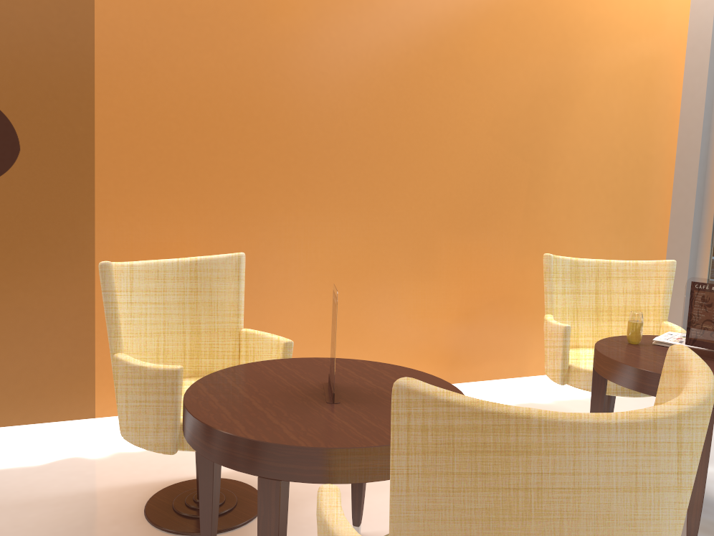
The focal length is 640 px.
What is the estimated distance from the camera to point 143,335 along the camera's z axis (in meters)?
2.66

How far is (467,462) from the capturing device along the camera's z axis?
0.95 metres

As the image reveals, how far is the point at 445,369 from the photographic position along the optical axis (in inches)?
163

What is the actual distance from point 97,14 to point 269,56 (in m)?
0.87

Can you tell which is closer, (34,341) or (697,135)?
(34,341)

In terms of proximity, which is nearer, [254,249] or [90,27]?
[90,27]

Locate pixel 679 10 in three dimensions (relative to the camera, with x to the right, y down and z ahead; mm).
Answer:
(2329, -1860, 4581)

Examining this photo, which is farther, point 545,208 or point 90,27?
point 545,208

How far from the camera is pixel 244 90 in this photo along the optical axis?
339 cm

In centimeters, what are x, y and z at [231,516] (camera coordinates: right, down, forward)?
(-50, 99, 253)

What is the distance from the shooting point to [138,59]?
10.4 feet

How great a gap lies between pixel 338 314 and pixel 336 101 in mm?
1232

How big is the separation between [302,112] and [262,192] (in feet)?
1.65

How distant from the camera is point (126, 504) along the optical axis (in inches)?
103

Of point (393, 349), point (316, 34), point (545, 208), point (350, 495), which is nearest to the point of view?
point (350, 495)

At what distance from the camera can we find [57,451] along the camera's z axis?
10.2ft

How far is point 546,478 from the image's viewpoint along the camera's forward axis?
94cm

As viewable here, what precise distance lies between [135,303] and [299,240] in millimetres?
1198

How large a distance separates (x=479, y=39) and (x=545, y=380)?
2421 millimetres

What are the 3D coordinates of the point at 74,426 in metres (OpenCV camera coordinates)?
(-1.48, 0.83, 3.35)

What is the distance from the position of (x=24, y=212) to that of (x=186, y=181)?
2.55 ft

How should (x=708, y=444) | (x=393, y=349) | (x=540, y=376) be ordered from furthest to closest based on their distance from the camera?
(x=540, y=376)
(x=393, y=349)
(x=708, y=444)

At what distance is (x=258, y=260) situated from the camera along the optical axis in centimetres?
353
